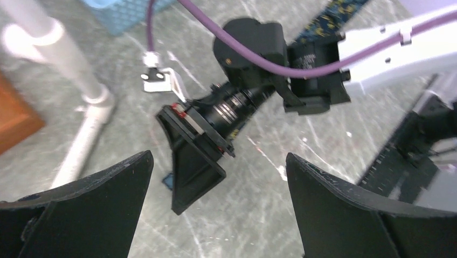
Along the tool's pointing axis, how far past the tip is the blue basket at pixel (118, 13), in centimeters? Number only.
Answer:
29.4
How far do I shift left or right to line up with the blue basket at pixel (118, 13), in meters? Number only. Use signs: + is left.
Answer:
+0.172
